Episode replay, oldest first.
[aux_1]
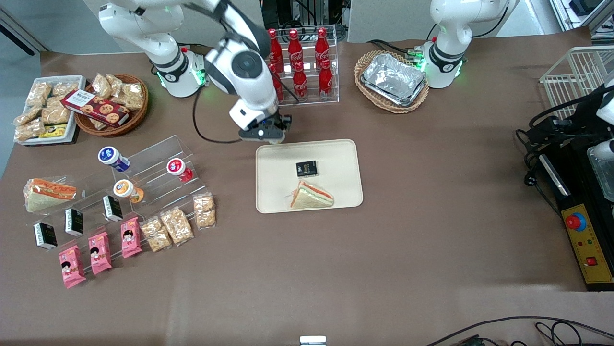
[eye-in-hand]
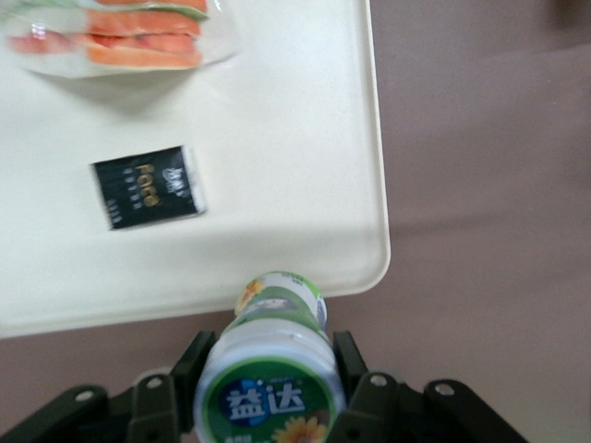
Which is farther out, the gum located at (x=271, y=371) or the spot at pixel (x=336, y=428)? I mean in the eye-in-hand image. The gum located at (x=271, y=371)
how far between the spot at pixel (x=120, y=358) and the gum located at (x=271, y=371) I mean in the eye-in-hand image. 27.9 cm
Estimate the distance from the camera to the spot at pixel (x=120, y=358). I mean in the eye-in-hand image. 33.3 cm
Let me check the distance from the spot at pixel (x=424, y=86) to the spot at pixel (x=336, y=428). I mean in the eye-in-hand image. 27.7 cm
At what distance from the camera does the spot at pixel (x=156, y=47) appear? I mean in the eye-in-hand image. 23.0 cm
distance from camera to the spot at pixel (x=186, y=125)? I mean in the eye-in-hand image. 29.1 cm
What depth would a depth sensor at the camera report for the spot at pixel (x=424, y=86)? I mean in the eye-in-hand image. 28.7 cm
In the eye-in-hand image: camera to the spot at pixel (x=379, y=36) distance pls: 27.9 cm
